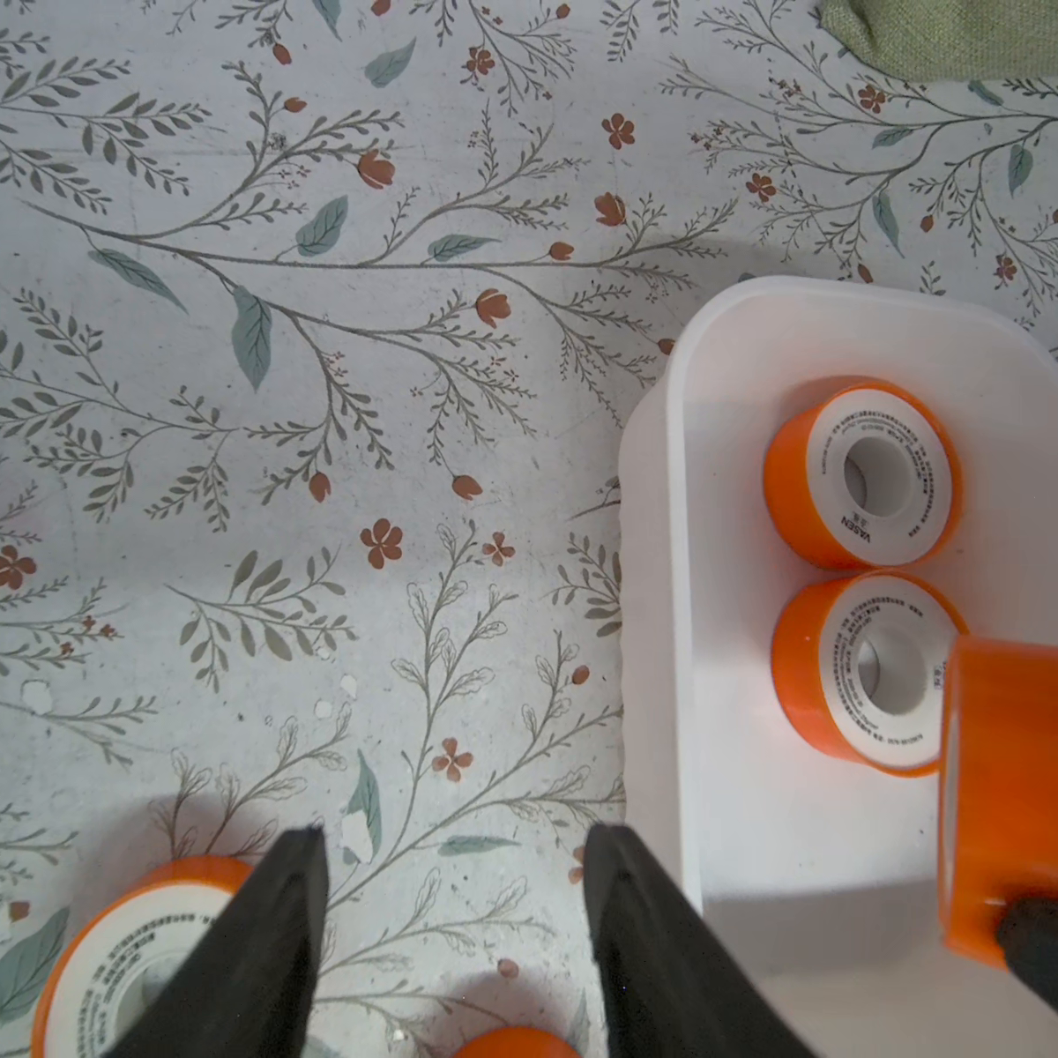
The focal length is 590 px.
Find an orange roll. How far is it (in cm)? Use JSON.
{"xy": [861, 465], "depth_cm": 24.8}
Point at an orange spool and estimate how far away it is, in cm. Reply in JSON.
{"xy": [1044, 773], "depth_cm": 12.0}
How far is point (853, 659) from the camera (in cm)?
21.9
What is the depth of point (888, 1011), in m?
0.214
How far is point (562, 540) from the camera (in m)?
0.238
